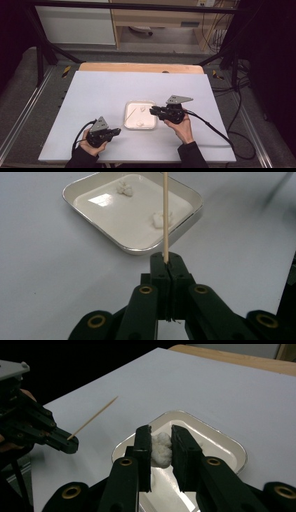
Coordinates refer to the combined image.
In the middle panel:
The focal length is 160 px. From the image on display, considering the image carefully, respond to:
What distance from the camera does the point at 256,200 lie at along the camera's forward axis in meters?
0.269

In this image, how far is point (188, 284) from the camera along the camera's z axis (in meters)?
0.075

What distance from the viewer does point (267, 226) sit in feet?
0.758

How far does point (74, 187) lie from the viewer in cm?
21.0

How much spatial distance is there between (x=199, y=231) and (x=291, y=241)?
0.440ft

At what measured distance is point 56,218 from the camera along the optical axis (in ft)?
0.635

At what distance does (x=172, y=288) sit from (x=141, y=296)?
0.060ft

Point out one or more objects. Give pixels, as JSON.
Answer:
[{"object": "thin wooden stick", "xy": [165, 216]}]

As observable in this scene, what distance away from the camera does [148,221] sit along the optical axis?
8.13 inches

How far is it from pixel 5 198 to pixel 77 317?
0.639 ft

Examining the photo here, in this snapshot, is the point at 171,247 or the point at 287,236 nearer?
the point at 171,247

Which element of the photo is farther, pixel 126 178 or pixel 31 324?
pixel 126 178

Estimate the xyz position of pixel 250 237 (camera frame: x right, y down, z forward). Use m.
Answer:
(0.143, -0.026, 0.213)

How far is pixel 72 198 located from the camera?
20.9 centimetres

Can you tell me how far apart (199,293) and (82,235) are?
0.522 ft

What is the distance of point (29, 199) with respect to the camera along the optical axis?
0.208 meters

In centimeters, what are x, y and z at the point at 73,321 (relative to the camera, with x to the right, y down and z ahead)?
(-6.2, 5.5, 12.9)

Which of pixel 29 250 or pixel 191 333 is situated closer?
pixel 191 333
